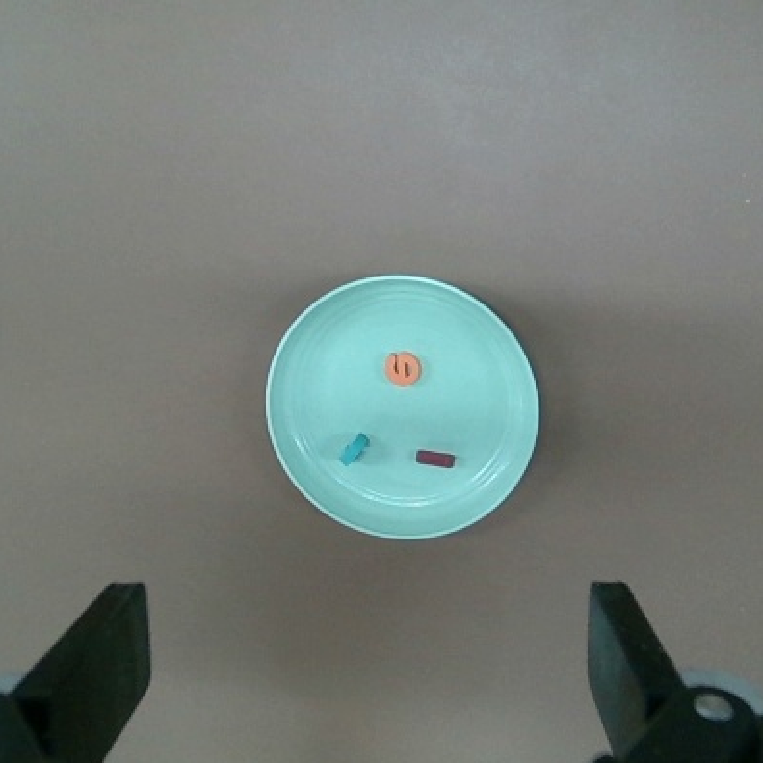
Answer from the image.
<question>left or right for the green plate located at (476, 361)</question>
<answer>right</answer>
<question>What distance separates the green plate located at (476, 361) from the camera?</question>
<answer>roughly 21.3 inches</answer>
